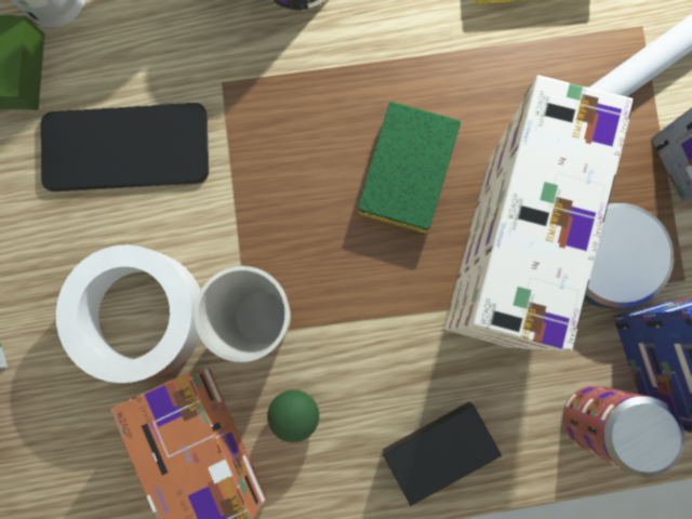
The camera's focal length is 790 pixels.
The nearer to the camera, of the phone at (124,147) and the box at (541,218), is the box.
The nearer to the camera, of the ball at (293,415) and the spot at pixel (593,248), is the spot at pixel (593,248).
The nearer to the camera, of the spot at pixel (582,274) and the can at (629,258), is the spot at pixel (582,274).
The nearer to the camera, of the spot at pixel (169,3) and the spot at pixel (595,150), is the spot at pixel (595,150).
The direct distance between the phone at (124,147) and the ball at (293,415) works out to 10.9 inches.
The spot at pixel (316,403) is at a depth of 25.5 inches.
Measured from the camera, the spot at pixel (653,63) is 26.0 inches away.
The distance of the spot at pixel (595,150) from the box at (541,218) is about 2.0 inches.
